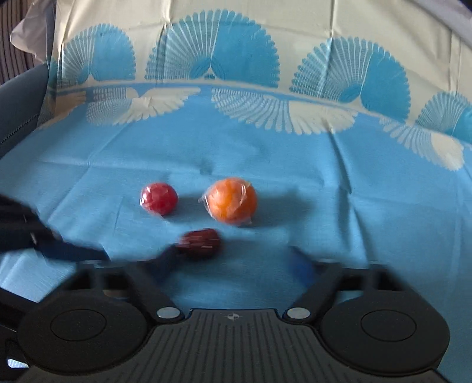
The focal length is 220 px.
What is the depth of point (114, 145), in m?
0.275
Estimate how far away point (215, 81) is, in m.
0.395
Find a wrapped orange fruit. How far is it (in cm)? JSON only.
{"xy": [232, 205], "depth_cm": 16.3}
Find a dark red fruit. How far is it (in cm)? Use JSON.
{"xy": [203, 240], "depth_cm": 15.6}
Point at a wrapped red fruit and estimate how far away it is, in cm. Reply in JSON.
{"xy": [159, 197], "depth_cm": 17.8}
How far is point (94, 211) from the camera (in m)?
0.188
